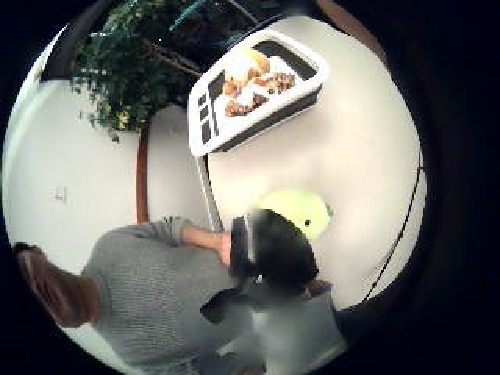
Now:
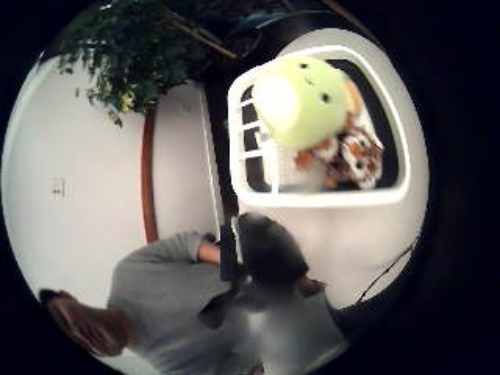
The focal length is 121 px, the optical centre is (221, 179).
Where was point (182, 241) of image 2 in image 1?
[163, 223]
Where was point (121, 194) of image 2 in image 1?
[117, 203]
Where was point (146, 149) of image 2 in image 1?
[140, 164]
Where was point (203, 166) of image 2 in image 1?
[194, 178]
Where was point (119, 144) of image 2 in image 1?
[116, 160]
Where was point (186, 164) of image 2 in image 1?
[178, 178]
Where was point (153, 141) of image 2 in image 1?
[148, 158]
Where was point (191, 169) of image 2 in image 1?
[183, 182]
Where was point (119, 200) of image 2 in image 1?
[115, 208]
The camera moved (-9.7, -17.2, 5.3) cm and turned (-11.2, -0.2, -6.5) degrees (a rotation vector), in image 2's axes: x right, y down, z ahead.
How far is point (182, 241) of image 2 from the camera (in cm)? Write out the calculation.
In image 1: (163, 223)
Lens distortion: too large to triangulate
Estimated depth ~ 41.3 cm
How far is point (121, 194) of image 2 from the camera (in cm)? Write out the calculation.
In image 1: (117, 203)
Lens distortion: too large to triangulate
Estimated depth ~ 74.0 cm
